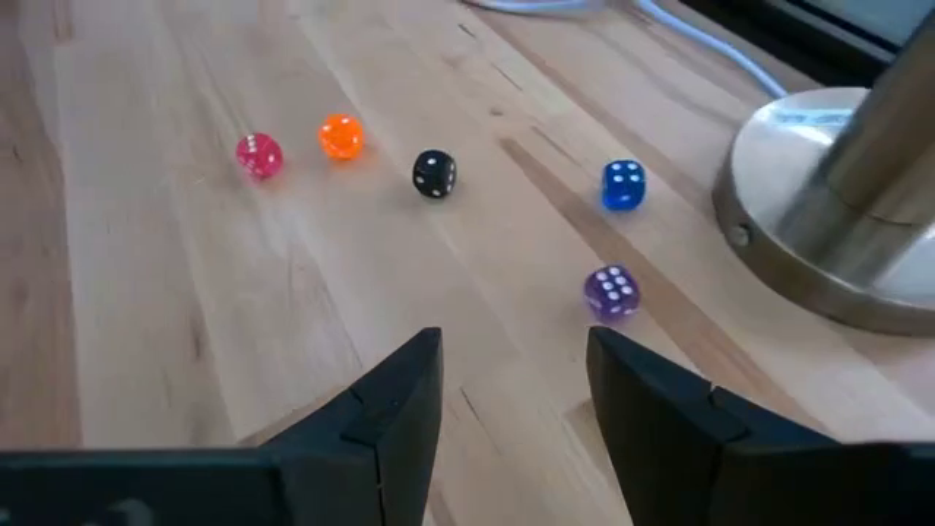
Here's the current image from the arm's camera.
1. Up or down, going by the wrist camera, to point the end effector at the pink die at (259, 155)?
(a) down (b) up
(b)
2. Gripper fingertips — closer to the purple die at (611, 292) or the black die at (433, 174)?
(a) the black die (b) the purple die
(b)
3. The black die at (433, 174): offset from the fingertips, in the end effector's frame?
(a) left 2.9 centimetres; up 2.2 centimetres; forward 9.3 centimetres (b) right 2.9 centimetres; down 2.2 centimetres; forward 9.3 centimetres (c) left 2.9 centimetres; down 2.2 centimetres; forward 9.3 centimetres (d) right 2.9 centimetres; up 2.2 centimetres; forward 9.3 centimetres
(a)
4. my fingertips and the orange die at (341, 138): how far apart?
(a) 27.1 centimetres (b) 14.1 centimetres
(b)
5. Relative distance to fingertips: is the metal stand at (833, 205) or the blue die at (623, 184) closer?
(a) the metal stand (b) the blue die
(b)
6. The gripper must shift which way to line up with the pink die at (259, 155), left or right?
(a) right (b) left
(b)
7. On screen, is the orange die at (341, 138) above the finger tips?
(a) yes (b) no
(a)
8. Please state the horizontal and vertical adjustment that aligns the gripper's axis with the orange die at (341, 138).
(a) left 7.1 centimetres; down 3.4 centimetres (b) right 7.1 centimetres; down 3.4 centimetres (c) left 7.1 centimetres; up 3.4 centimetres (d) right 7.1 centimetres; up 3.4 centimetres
(c)
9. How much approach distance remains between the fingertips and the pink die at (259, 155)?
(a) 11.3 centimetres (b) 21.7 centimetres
(a)
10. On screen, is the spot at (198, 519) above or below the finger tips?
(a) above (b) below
(b)
